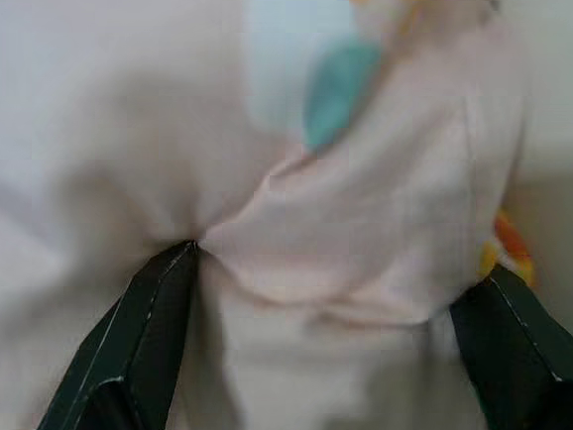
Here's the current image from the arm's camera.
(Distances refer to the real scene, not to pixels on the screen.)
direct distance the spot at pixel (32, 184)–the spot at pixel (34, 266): 18 millimeters
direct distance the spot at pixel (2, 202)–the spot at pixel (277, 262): 57 millimeters
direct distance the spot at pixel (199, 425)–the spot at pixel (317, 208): 56 millimeters
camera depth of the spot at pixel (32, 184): 76 millimeters
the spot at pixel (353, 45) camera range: 69 millimeters
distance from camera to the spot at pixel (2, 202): 80 millimeters
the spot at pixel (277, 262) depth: 91 millimeters
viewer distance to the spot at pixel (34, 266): 83 millimeters
